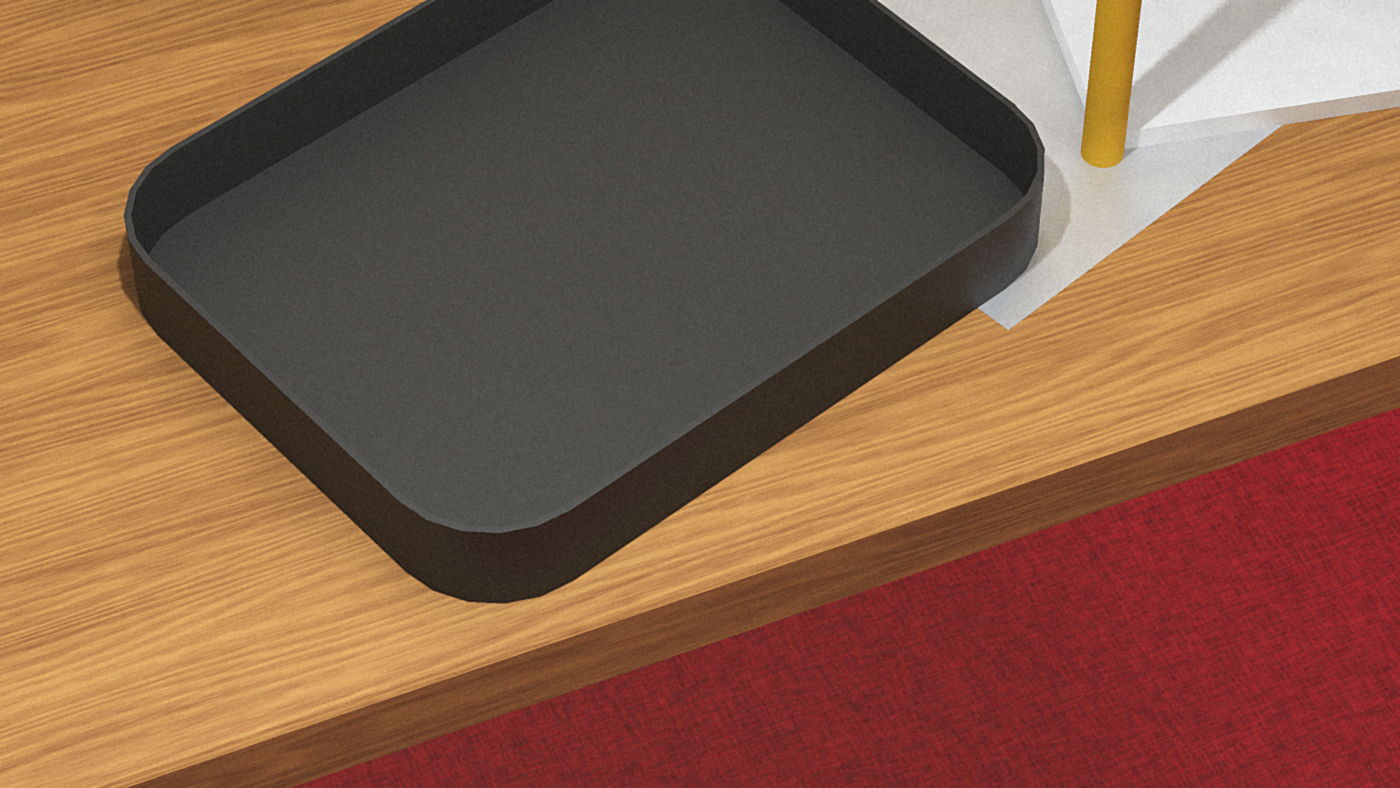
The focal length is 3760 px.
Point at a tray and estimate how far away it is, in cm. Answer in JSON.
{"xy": [576, 258], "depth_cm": 116.6}
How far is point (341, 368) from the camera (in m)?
1.14
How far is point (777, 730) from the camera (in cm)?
219.0
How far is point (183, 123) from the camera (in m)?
1.21
